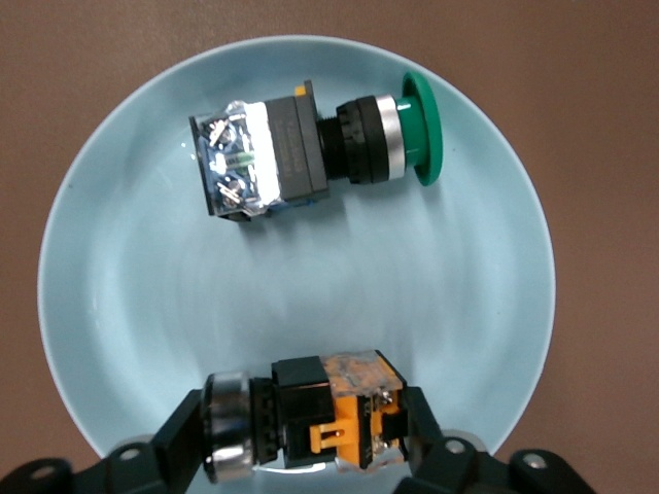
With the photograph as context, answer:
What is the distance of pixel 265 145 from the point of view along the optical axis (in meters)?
0.13

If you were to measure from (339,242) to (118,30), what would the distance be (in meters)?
0.12

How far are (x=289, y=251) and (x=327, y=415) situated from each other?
62mm

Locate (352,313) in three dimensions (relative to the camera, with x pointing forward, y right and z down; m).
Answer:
(0.161, 0.008, 0.025)

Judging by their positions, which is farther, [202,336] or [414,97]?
[202,336]

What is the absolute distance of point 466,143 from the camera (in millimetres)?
147

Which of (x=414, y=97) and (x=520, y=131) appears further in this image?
(x=520, y=131)

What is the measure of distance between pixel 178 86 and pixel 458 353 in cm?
14.7

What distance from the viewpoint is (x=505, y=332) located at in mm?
158

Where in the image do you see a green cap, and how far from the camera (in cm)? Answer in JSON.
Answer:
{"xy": [424, 129], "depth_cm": 13.1}

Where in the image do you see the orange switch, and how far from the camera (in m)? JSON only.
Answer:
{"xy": [319, 418], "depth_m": 0.129}

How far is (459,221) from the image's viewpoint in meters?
0.16

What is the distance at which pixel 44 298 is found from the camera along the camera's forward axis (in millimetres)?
138

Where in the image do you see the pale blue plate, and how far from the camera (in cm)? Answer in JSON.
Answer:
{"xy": [309, 279], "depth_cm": 15.9}

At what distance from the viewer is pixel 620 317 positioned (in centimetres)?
16.7

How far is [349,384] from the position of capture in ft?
0.45

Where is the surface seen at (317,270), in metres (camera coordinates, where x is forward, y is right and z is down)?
(0.159, -0.006, 0.007)

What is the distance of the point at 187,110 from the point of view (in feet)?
0.48

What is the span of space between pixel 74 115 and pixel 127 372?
0.10 meters
